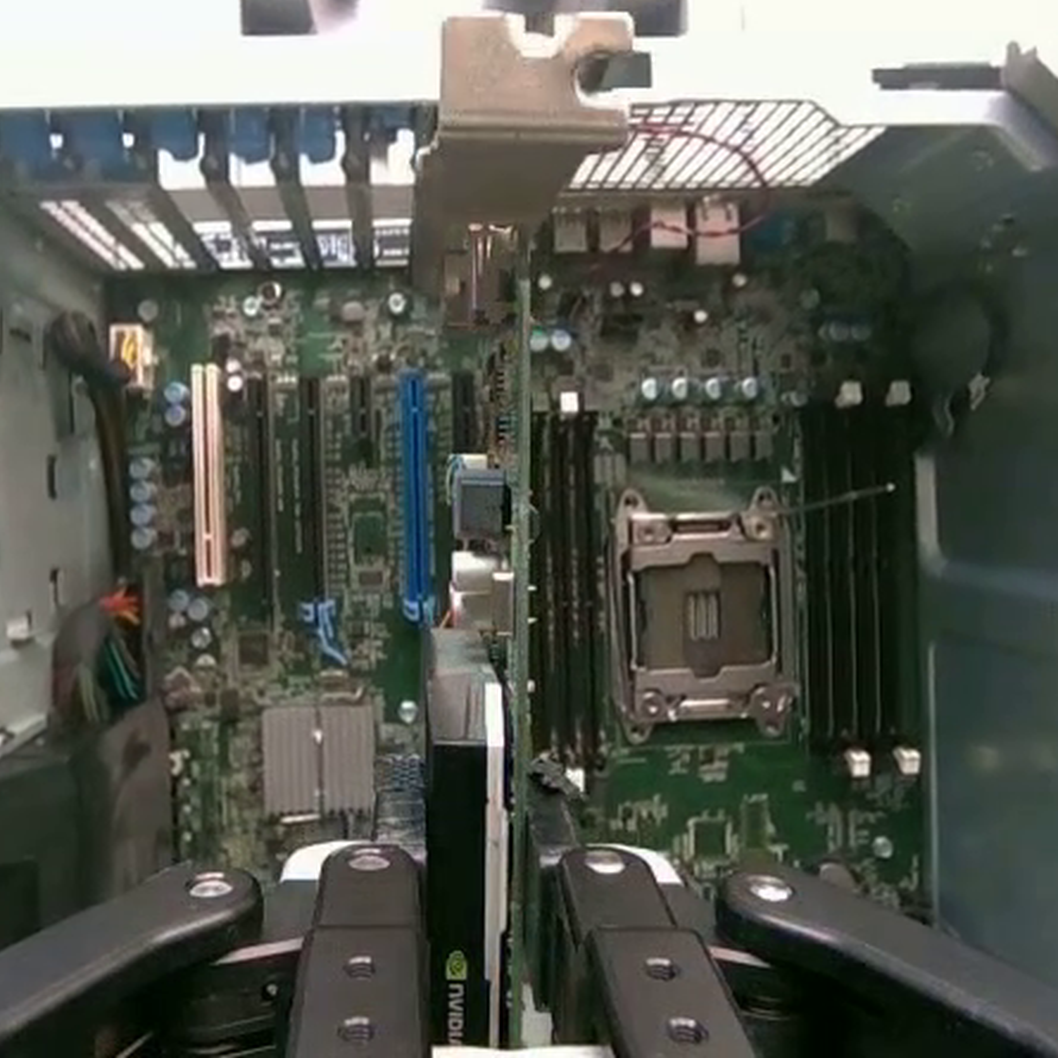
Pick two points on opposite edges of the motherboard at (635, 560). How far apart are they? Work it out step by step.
Physical size: about 31.2 cm
Endpoints: (145, 570), (911, 555)
Size in the image = sqrt((911 - 145)^2 + (570 - 555)^2) = 766 px
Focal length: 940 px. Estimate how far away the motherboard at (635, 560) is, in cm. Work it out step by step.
Depth = focal length * physical size / size in the image = 940 * 31.2 / 766 = 38.3 cm
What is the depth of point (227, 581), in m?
0.371
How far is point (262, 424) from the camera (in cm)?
37.4
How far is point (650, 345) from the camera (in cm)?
38.4
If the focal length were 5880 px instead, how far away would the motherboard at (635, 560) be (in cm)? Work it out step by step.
Depth = focal length * physical size / size in the image = 5880 * 31.2 / 766 = 239.5 cm
